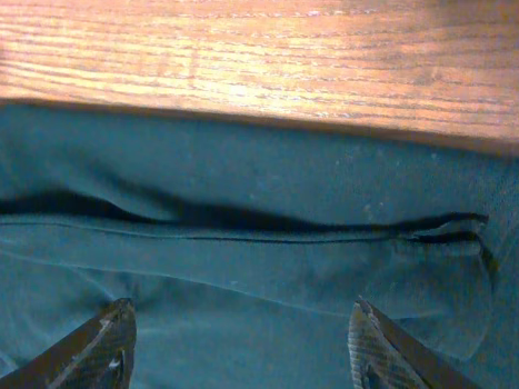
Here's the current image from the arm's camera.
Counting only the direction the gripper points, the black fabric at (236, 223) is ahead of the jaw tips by 14.5 centimetres.
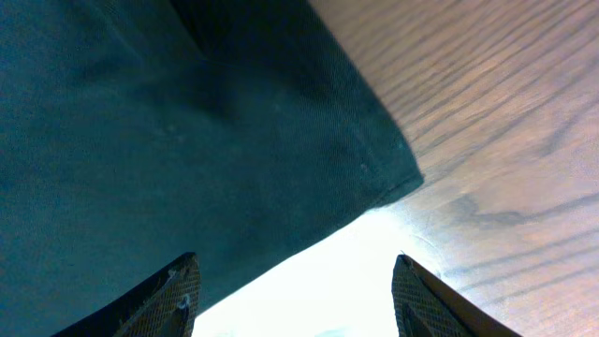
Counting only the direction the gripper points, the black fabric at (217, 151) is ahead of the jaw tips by 6.7 centimetres.
